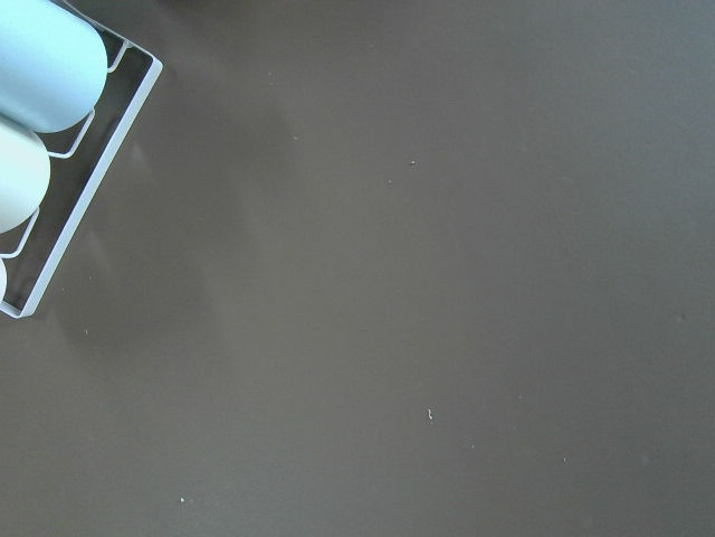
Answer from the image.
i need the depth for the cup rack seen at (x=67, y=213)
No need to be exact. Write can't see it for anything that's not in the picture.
16 inches
